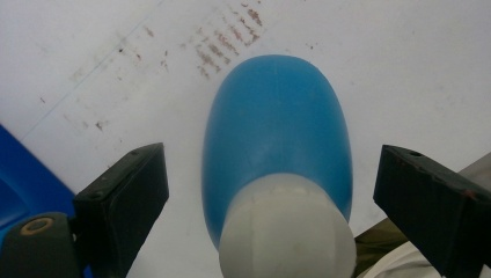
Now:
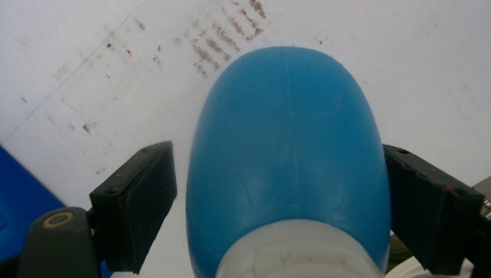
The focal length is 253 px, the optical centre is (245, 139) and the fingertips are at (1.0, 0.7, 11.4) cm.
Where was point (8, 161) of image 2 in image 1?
[27, 156]
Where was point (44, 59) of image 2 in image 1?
[62, 63]
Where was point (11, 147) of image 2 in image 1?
[29, 143]
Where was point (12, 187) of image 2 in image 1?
[31, 178]
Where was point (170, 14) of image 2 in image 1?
[176, 22]
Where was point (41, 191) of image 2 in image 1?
[55, 183]
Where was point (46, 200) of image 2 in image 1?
[60, 192]
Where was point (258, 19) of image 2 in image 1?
[255, 26]
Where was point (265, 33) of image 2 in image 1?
[262, 39]
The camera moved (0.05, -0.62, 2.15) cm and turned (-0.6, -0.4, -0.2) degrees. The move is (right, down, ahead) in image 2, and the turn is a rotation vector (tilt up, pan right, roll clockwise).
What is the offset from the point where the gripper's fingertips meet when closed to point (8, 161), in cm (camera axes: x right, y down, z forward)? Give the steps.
Same point in image 1: (27, 156)
Lens distortion: small
With the camera's turn undone = (27, 156) rotated by (0.6, 0.4, 0.2) degrees = (30, 152)
Parallax in x = 30 - 8 = 22 px
Pixels from centre = 30 - 245 = -215 px
Depth = (focal length * move right - pixels from centre * move ahead) / parallax = (253 * 0.05 - (-215) * 2.15) / 22 = (12.65 - (-462.25)) / 22 = 474.9 / 22 = 21.6 cm
Right of the camera ≈ -20.5 cm
Down from the camera ≈ 1.9 cm
Offset = (right, down, depth) - fingertips = (-20.5, 1.9, 21.6) - (1.0, 0.7, 11.4) = (-21.5, 1.2, 10.2) cm
Between the fingers? no
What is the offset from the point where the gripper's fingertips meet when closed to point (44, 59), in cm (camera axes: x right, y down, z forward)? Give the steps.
Same point in image 1: (62, 63)
Lens distortion: small
With the camera's turn undone = (62, 63) rotated by (0.6, 0.4, 0.2) degrees = (64, 60)
Parallax in x = 64 - 44 = 20 px
Pixels from centre = 64 - 245 = -181 px
Depth = (focal length * move right - pixels from centre * move ahead) / parallax = (253 * 0.05 - (-181) * 2.15) / 20 = (12.65 - (-389.15)) / 20 = 401.8 / 20 = 20.1 cm
Right of the camera ≈ -16.2 cm
Down from the camera ≈ -6.5 cm
Offset = (right, down, depth) - fingertips = (-16.2, -6.5, 20.1) - (1.0, 0.7, 11.4) = (-17.2, -7.2, 8.7) cm
Between the fingers? no
